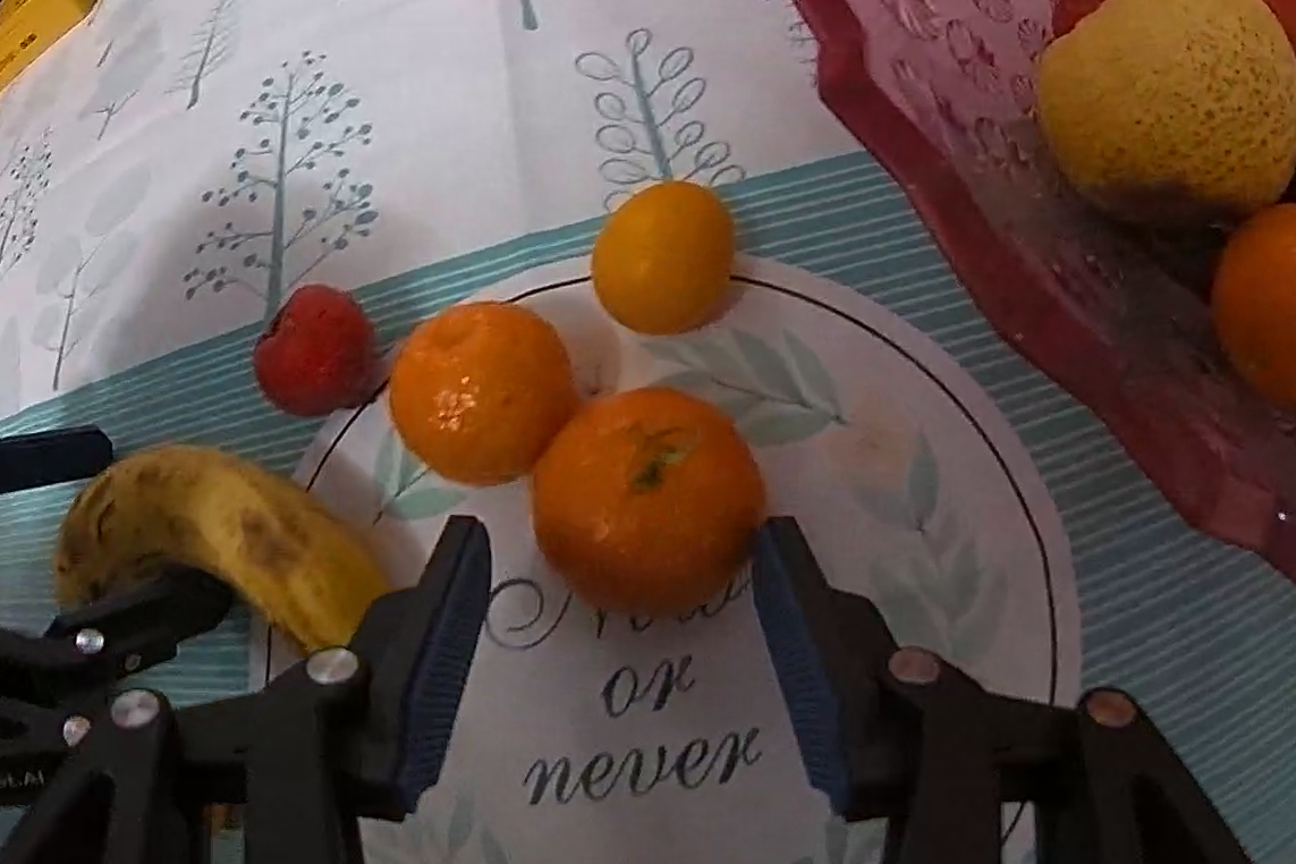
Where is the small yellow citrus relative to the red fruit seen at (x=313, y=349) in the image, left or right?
Right

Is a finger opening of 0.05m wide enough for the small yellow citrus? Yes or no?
Yes

